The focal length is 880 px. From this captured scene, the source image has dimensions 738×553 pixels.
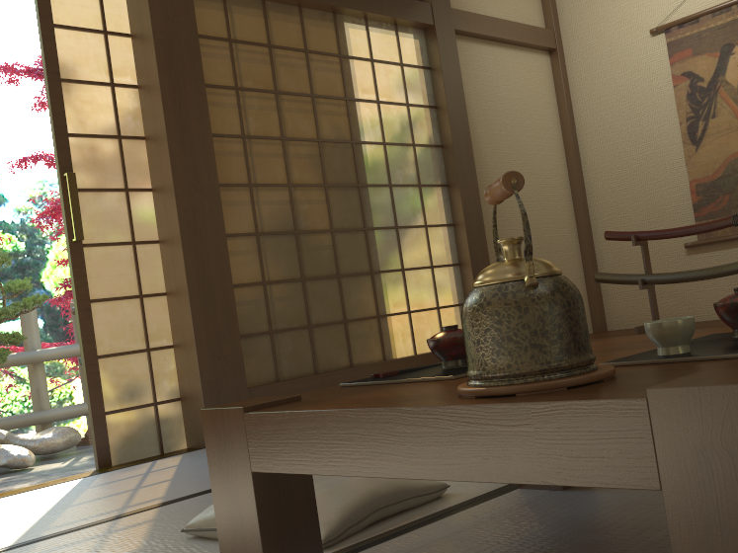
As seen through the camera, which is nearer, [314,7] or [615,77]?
[314,7]

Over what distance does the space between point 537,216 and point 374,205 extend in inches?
61.7

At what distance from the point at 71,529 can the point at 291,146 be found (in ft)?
8.70

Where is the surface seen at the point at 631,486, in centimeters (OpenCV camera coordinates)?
(29, 23, 96)

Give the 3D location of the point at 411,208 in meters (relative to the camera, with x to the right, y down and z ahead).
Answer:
(0.25, -0.40, 5.24)

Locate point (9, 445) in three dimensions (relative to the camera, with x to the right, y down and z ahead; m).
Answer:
(-2.07, 0.97, 5.00)

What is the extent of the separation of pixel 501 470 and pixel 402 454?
168 mm

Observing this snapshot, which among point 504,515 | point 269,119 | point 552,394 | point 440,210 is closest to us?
point 552,394

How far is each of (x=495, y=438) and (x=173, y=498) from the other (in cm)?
187

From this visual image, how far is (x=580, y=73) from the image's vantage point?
6.40 meters

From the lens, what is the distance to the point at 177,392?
4.10 metres

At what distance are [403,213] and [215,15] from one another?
1561mm

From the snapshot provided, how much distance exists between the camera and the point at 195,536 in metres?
2.13

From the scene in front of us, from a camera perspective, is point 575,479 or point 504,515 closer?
point 575,479

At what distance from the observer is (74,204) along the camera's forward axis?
381 centimetres

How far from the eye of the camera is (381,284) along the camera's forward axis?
4979mm

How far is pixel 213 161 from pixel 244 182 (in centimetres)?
26

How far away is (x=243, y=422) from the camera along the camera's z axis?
1.47m

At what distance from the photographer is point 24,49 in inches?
396

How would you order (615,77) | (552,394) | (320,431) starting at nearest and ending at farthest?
(552,394)
(320,431)
(615,77)

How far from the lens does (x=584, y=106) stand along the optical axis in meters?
6.40

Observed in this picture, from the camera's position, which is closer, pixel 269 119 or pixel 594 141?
pixel 269 119

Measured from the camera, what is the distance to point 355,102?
5.03 metres
